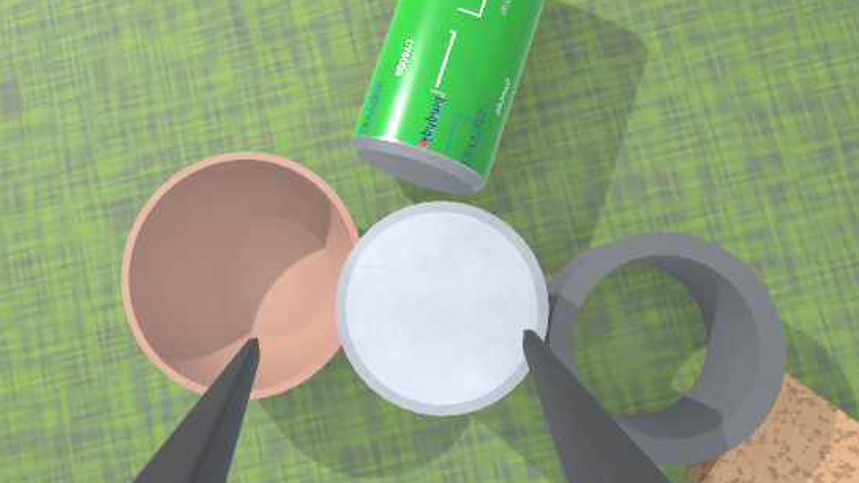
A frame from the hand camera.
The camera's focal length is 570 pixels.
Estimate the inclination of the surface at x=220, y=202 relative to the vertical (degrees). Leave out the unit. 31
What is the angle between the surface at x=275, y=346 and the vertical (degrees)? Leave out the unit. 42
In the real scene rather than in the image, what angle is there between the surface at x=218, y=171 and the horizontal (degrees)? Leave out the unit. 83
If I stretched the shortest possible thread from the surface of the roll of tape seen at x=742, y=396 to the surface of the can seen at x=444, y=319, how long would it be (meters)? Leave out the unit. 0.014
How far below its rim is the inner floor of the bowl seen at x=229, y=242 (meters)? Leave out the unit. 0.046
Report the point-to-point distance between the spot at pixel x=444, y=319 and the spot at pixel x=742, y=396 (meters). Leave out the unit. 0.150
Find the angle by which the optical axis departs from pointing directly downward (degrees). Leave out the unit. 5
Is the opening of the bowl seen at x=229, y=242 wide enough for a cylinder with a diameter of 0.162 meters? no
